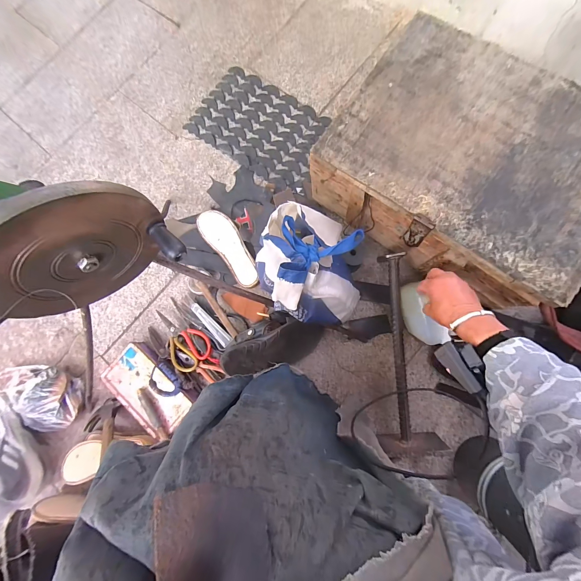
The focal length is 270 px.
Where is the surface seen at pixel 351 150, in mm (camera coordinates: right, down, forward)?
(109, -250, 492)

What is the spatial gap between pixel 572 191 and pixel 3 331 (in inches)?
53.71

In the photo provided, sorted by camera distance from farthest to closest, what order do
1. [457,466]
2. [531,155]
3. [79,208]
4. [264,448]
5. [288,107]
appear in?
[288,107] > [457,466] > [531,155] > [264,448] > [79,208]

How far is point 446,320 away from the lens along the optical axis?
409 mm

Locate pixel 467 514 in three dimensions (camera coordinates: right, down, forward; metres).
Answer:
(0.293, 0.370, 0.454)

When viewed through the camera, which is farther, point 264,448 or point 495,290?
point 495,290

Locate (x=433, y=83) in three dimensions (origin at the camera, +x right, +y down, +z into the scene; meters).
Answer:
(0.256, -0.371, 0.493)

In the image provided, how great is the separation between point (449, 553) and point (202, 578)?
0.230 metres

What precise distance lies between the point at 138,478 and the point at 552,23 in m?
1.097

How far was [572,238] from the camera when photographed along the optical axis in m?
0.433

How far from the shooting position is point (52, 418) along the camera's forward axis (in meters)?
0.680

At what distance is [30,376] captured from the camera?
72.0 centimetres

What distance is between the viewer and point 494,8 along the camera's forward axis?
627 mm

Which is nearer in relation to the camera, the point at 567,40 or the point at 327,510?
the point at 327,510

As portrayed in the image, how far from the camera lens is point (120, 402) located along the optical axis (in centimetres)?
66.5

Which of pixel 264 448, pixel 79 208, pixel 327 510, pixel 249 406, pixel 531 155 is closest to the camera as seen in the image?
pixel 79 208

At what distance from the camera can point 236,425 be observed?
0.345m

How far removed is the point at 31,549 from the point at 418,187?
90.7cm

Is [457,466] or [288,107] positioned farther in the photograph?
[288,107]

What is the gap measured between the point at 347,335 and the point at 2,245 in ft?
1.956

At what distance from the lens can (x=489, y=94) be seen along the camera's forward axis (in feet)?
1.574

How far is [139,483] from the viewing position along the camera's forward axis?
0.967 feet

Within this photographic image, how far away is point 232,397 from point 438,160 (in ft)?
1.742
